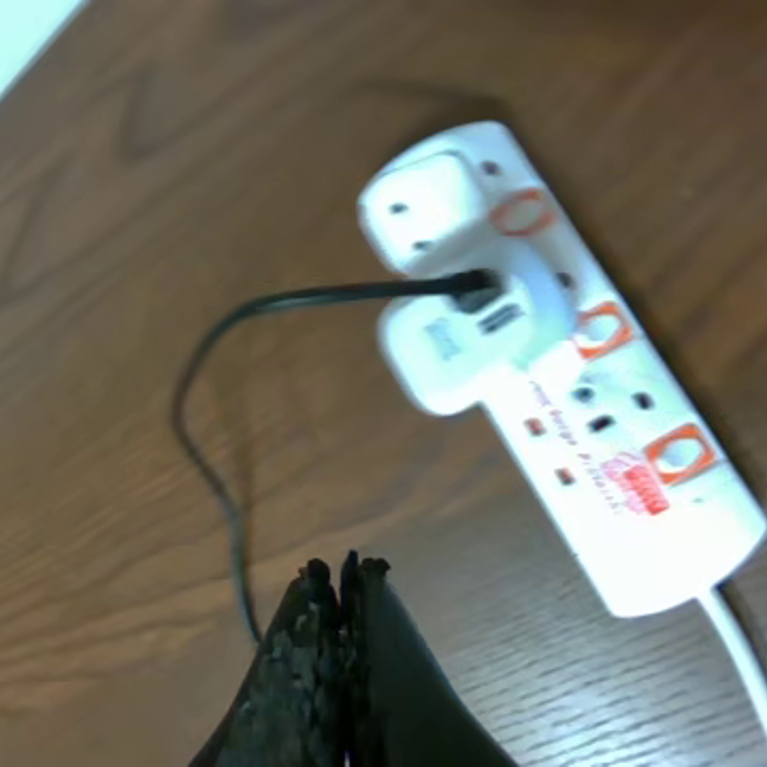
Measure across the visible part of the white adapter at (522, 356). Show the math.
Physical size ≈ 20.7 cm
Edges: (392, 163), (686, 599)
Size in pixels = √((686 − 392)² + (599 − 163)²) = 526 px
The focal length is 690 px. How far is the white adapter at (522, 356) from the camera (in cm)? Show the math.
Depth = focal length × physical size ÷ size in pixels = 690 × 20.7 ÷ 526 = 27.2 cm
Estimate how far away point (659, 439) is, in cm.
25.7
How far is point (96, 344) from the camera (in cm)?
41.1
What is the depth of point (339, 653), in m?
0.078
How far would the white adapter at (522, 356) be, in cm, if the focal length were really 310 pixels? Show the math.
Depth = focal length × physical size ÷ size in pixels = 310 × 20.7 ÷ 526 = 12.2 cm
